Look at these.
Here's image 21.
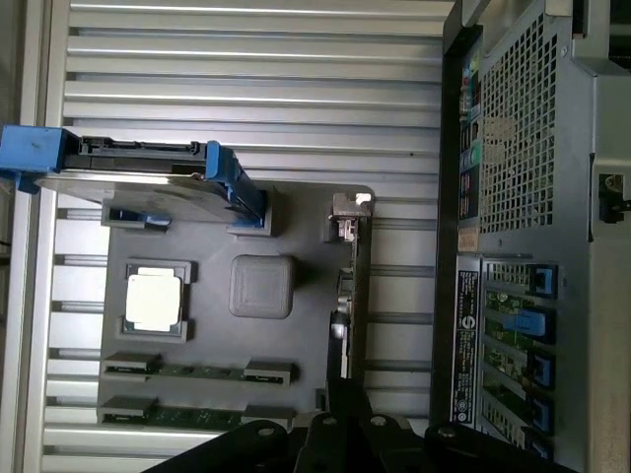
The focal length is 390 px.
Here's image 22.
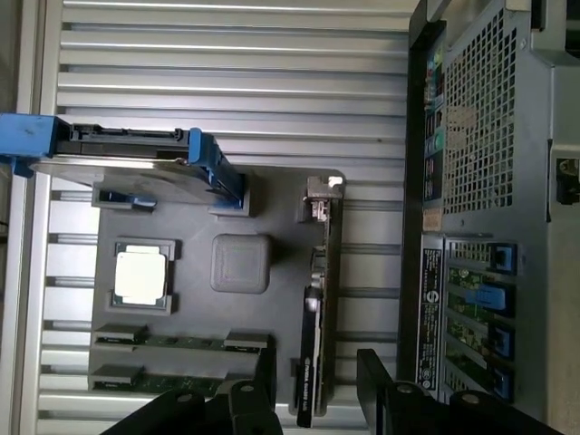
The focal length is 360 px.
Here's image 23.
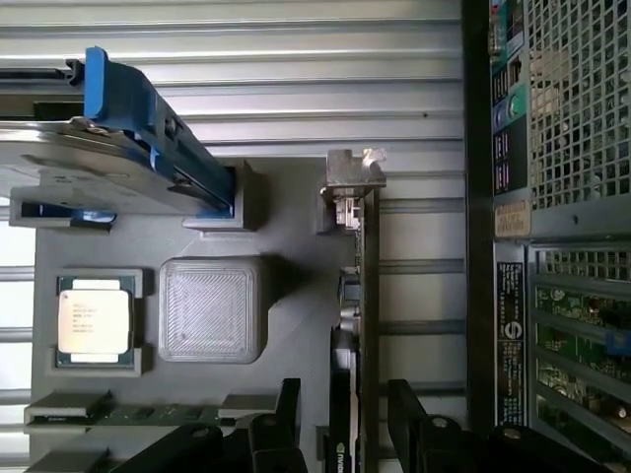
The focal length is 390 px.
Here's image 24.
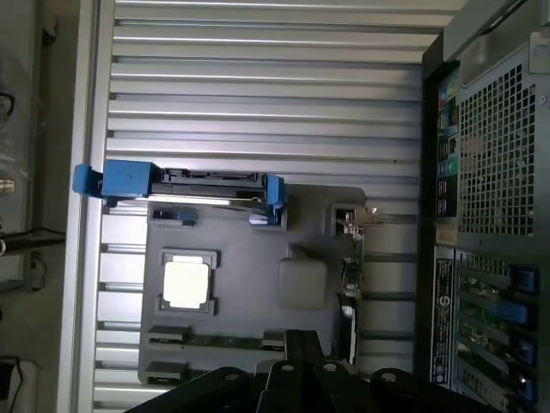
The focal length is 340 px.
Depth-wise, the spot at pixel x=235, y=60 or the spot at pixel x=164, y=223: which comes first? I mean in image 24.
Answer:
The spot at pixel x=164, y=223
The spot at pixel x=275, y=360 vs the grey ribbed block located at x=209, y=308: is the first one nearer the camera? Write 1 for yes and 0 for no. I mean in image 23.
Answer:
0
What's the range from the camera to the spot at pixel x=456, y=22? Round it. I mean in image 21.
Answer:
~29 cm
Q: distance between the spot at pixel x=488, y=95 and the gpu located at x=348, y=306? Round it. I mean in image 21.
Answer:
~17 cm
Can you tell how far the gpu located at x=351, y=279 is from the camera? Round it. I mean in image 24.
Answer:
~27 cm
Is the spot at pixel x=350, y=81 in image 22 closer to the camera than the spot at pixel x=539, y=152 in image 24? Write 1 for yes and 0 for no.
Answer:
0
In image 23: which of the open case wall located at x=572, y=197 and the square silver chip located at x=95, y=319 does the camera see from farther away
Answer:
The square silver chip
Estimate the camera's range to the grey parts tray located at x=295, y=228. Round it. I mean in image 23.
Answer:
~25 cm
